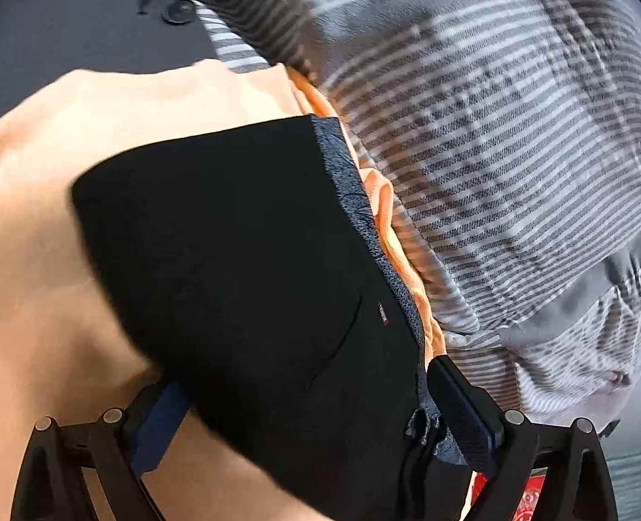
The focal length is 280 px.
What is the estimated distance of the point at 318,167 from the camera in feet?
0.566

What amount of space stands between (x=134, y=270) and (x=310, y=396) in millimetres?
108

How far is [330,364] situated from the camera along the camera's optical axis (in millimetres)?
156

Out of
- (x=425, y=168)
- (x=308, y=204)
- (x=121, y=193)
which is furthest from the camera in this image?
(x=425, y=168)

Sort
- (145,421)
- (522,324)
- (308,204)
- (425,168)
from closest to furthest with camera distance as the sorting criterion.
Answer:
(145,421)
(308,204)
(425,168)
(522,324)

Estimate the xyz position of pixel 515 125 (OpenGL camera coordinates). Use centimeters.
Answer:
(16.9, 11.8, -18.1)

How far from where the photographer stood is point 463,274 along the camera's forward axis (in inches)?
11.13

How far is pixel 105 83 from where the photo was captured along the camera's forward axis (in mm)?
81

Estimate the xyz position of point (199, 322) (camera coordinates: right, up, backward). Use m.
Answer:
(-0.047, -0.024, -0.101)

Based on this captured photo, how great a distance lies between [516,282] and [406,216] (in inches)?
6.36

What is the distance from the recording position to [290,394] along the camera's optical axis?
13.0cm

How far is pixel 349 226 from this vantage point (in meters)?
0.188

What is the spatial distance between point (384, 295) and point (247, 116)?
15.8 centimetres

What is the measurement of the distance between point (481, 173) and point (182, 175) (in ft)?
0.750

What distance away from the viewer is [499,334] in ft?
1.065

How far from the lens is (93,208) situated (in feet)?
0.250

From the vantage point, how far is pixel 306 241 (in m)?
0.156

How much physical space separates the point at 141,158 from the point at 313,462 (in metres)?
0.179

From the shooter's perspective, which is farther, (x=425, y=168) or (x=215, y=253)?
(x=425, y=168)

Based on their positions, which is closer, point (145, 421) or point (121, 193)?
point (145, 421)

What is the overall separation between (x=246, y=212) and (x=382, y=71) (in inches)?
6.49

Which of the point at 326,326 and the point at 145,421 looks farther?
the point at 326,326

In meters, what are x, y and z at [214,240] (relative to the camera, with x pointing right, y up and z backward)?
(-0.044, 0.009, -0.113)
